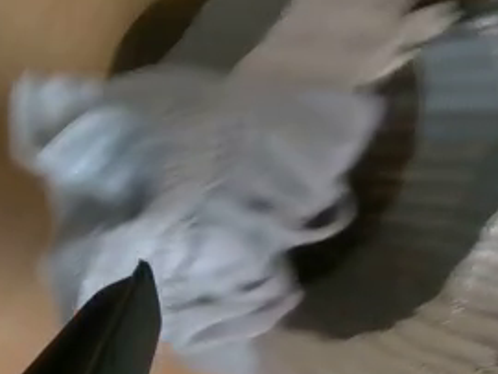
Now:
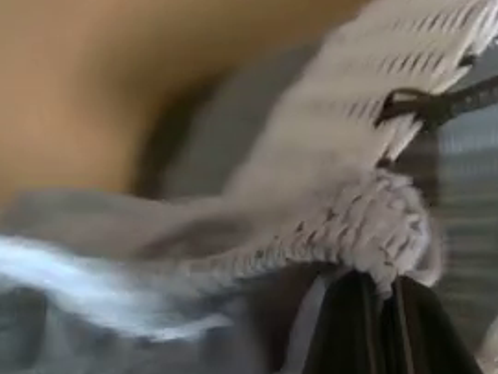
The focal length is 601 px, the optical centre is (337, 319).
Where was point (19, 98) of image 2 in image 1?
out of view
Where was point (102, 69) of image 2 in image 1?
out of view
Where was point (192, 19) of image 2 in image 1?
out of view
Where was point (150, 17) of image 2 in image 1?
out of view
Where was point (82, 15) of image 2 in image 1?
out of view
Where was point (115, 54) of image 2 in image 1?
out of view
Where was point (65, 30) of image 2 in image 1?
out of view
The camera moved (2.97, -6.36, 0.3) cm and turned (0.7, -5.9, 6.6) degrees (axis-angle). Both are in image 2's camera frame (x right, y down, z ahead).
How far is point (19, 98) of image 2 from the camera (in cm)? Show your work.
In image 1: out of view, so can't triangulate
Estimated depth ≈ 53.3 cm
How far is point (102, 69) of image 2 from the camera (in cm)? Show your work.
In image 1: out of view, so can't triangulate
Estimated depth ≈ 56.7 cm
